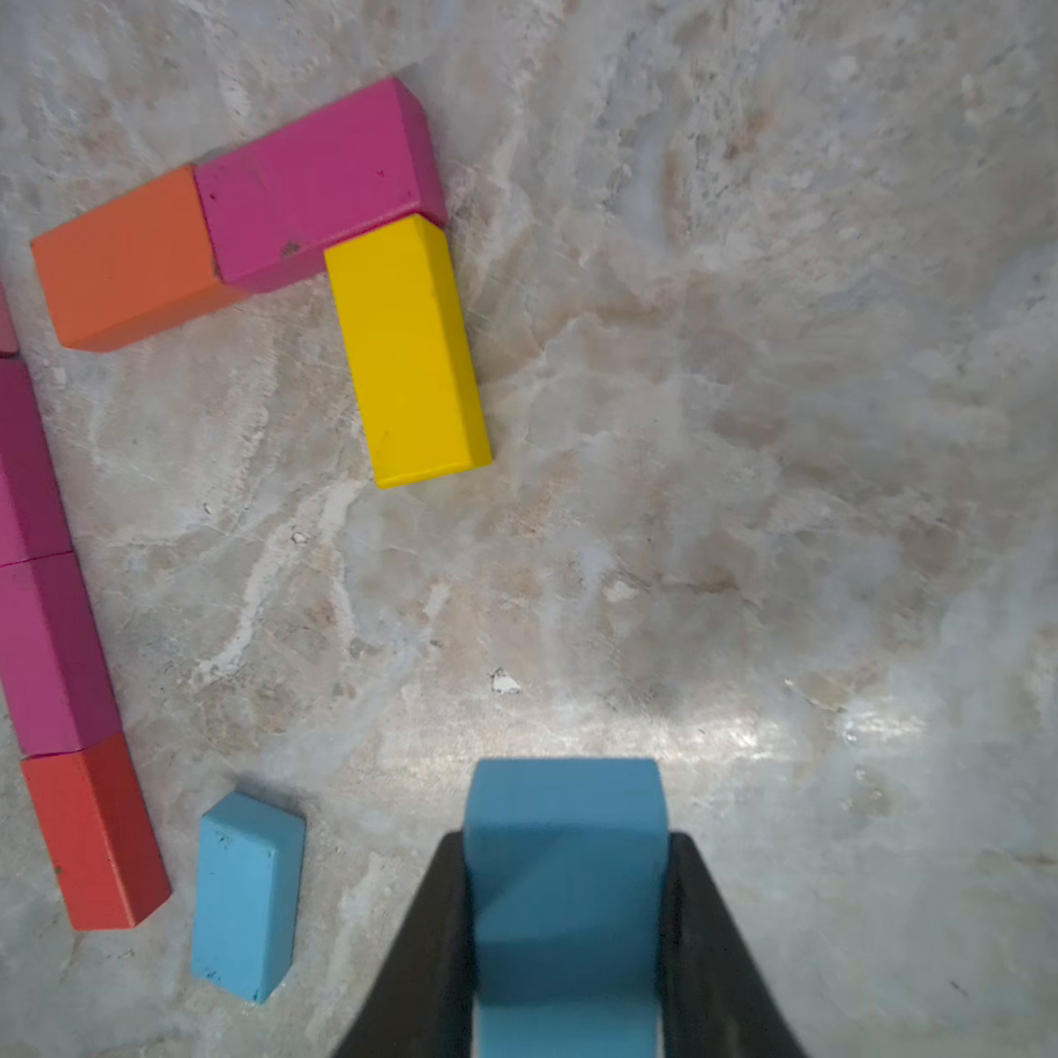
[INFO] object length the small blue block @ column 249, row 835: 0.062 meters
[INFO] the yellow block @ column 390, row 270 width (real): 0.031 meters
[INFO] nearest pick (the magenta block @ column 337, row 174, the small blue block @ column 249, row 835): the magenta block
[INFO] width of the small blue block @ column 249, row 835 in scene: 0.032 meters
[INFO] estimated 3D distance, the small blue block @ column 249, row 835 to the orange block @ column 125, row 266: 0.161 meters
[INFO] the magenta block @ column 337, row 174 long side: 0.064 meters
